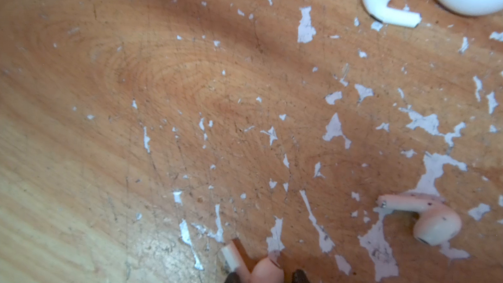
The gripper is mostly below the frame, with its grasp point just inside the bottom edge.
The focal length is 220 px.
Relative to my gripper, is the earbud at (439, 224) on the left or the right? Right.
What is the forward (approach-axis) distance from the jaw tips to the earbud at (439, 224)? 0.6 centimeters.
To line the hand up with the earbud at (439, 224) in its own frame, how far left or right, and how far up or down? 7.3 centimeters right; 2.4 centimeters up.
